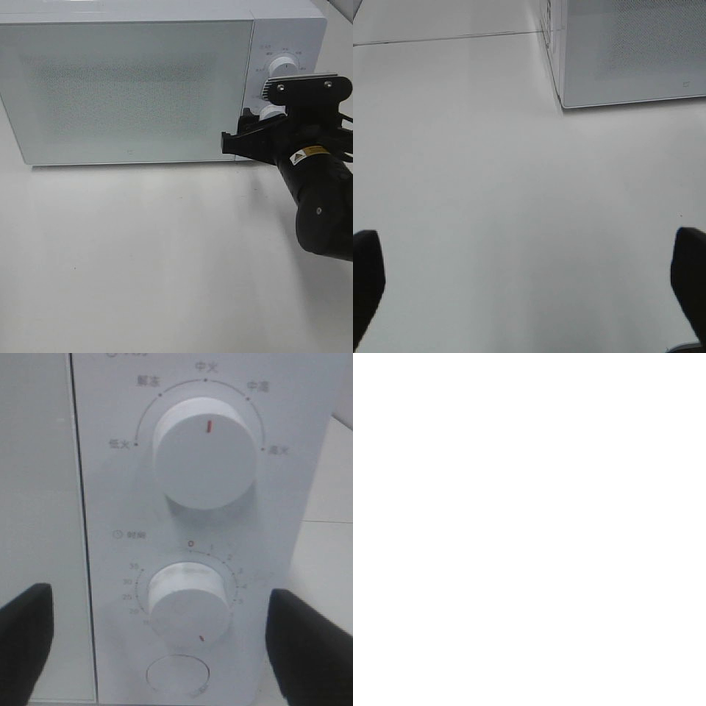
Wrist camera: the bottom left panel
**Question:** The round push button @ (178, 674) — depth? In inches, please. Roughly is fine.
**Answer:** I'd say 8 inches.

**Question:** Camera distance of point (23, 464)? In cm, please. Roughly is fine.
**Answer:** It's about 14 centimetres away.

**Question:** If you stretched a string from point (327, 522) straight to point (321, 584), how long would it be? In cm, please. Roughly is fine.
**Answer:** It's about 12 centimetres.

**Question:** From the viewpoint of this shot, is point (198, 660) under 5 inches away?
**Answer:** No.

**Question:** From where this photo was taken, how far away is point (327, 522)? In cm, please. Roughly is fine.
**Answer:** It's about 46 centimetres away.

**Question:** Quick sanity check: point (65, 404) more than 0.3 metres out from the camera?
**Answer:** No.

